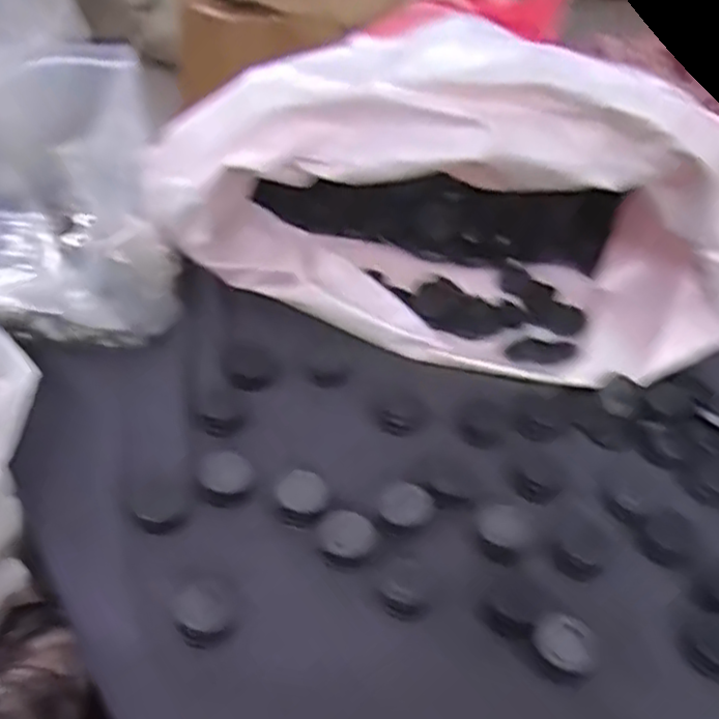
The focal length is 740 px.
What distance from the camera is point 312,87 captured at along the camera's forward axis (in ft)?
1.715

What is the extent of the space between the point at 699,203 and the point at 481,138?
16.1 cm

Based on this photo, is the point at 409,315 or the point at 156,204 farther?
the point at 409,315

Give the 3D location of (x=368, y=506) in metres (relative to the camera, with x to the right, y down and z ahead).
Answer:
(0.006, 0.094, 0.472)

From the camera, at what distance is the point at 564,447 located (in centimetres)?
54.9

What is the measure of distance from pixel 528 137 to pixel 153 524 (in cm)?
36.0

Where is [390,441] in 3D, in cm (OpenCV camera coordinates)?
(2.1, 5.9, 52.3)

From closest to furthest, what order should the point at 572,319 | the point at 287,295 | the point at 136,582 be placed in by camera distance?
the point at 136,582 < the point at 287,295 < the point at 572,319

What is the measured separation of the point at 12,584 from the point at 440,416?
0.316 m

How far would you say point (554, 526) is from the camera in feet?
1.612

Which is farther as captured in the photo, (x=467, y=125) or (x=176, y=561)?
(x=467, y=125)

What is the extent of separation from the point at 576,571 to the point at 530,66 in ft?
1.076

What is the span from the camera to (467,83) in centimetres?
50.9

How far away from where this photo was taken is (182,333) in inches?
23.01

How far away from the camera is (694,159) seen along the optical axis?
0.516 meters

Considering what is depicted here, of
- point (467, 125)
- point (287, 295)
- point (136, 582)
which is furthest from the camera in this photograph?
point (287, 295)

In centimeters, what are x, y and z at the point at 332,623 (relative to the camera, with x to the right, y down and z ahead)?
(-1.6, 15.0, 41.2)

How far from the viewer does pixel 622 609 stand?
0.451 m

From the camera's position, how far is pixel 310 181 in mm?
621

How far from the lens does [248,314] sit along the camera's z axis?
60.2cm

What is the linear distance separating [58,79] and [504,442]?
429mm

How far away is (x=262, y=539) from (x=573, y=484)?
0.729 ft
